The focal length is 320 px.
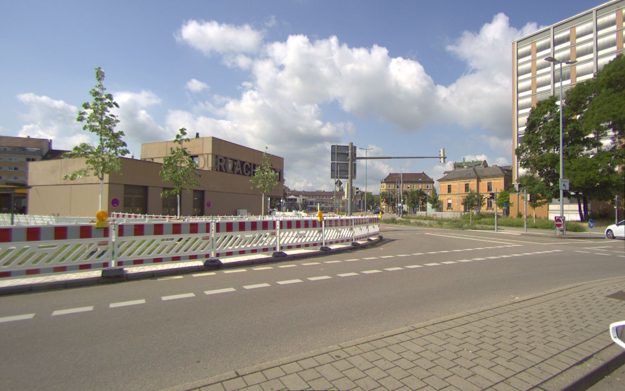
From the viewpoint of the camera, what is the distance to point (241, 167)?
32.8 metres

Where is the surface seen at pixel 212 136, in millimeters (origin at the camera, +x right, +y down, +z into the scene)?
(-9170, -5256, 28562)

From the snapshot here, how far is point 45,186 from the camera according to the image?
22.6 meters

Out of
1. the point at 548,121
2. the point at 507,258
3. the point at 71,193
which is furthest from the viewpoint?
the point at 548,121

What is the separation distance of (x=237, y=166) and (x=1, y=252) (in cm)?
2082

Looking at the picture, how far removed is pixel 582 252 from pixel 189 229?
493 inches

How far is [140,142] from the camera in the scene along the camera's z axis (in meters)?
31.9

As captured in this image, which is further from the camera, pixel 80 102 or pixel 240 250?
pixel 80 102

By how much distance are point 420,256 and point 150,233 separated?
7388mm

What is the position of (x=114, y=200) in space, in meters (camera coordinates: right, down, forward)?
(-12.77, 0.16, 20.46)

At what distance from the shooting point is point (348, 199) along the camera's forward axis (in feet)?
75.5

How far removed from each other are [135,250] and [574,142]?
152 ft

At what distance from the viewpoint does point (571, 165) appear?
36813 millimetres

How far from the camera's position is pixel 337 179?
76.7 feet

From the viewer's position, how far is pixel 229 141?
101ft

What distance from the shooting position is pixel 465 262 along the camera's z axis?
8.44 meters

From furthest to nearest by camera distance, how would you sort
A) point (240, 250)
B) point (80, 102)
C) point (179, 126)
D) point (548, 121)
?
1. point (548, 121)
2. point (179, 126)
3. point (80, 102)
4. point (240, 250)

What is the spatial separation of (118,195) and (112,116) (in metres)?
11.4

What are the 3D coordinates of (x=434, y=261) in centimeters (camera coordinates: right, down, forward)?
(320, 164, 855)

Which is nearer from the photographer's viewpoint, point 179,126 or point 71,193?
point 179,126

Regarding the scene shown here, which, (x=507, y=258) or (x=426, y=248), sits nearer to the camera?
(x=507, y=258)

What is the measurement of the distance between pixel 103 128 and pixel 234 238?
725 cm

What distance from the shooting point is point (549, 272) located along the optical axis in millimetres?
7102
